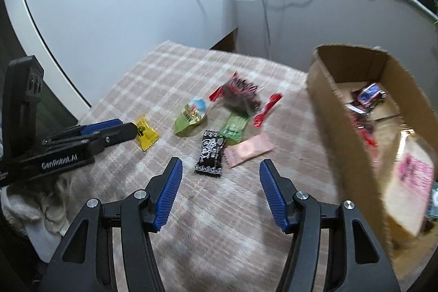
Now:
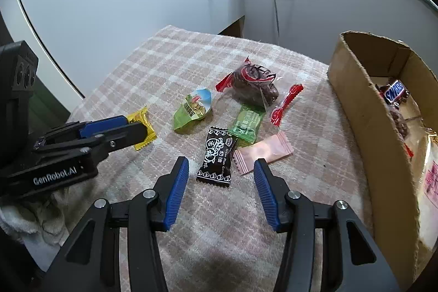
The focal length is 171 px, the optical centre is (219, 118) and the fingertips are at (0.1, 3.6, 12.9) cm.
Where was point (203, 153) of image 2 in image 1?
[199, 151]
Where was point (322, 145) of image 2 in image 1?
[299, 143]
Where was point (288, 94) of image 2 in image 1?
[269, 101]
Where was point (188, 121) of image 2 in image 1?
[186, 125]
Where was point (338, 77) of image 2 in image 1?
[314, 86]
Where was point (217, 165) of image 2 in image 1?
[210, 160]
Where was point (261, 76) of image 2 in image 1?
[245, 88]
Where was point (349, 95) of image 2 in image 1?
[323, 101]
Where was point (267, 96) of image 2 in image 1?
[251, 104]
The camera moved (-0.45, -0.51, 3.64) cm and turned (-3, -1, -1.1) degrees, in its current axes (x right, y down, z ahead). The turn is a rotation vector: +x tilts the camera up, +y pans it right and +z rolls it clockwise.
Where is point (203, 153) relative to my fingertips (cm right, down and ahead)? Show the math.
In image 1: (199, 151)
Lens distortion: small
Without the rotation = (199, 151) rotated by (3, 1, 1.1) degrees = (202, 141)
Disparity in y = 141 - 153 = -12 px
Pixels from centre = 141 - 118 = 23 px
Depth = (focal length * move down - pixels from centre * move ahead) / disparity = (171 * (-0.51) - 23 * 3.64) / (-12) = (-87.21 - 83.72) / (-12) = -170.93 / (-12) = 14.2 cm
Right of the camera = (x - centre x) * depth / focal length = (203 - 219) * 14.2 / 171 = -1.3 cm
Down from the camera = (y - centre y) * depth / focal length = (153 - 118) * 14.2 / 171 = 2.9 cm
From the fingertips = (right, down, depth) - fingertips = (-1.3, 2.9, 14.2) - (0.1, 3.6, 12.9) = (-1.4, -0.7, 1.3) cm
If I closed now, would that point be between the fingertips? maybe
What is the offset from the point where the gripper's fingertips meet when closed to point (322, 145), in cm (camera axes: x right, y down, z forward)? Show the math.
In image 1: (299, 143)
Lens distortion: too large to triangulate
Estimated depth: about 13.1 cm
Right of the camera: about 9.2 cm
Down from the camera: about 2.4 cm
From the fingertips = (right, down, depth) - fingertips = (9.2, 2.4, 13.1) - (0.1, 3.6, 12.9) = (9.1, -1.2, 0.2) cm
If I closed now, would that point be between the fingertips? no
